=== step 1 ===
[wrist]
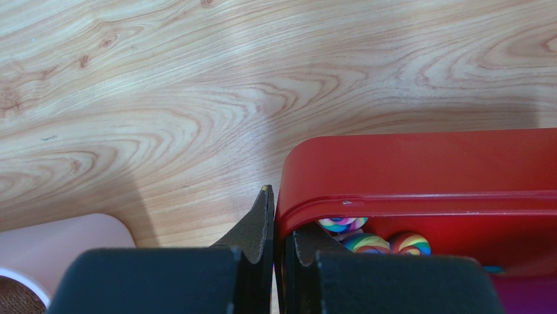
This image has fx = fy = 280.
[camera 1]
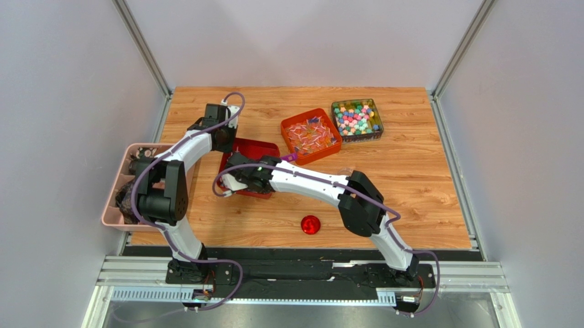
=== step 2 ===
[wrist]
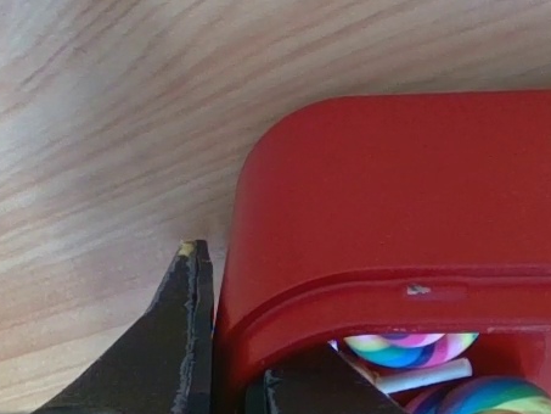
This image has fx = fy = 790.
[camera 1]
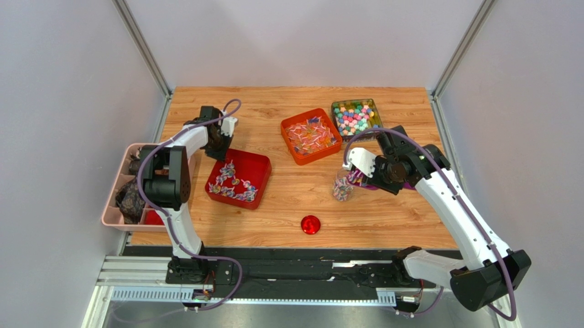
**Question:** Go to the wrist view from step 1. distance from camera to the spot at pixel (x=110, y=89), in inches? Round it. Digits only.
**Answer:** 8

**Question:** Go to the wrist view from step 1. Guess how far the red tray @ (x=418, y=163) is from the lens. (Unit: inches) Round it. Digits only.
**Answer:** 4

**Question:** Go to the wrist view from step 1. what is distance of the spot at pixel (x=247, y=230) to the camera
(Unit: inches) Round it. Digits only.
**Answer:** 3

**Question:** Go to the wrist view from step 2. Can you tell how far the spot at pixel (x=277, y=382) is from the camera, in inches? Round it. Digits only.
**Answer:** 3

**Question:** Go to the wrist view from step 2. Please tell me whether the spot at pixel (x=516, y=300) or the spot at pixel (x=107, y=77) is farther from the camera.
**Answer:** spot at pixel (x=107, y=77)

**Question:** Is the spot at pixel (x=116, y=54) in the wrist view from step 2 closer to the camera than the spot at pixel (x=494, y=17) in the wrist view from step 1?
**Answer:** Yes

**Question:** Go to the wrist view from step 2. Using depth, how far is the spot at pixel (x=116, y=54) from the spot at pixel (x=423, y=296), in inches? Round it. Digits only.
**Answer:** 3

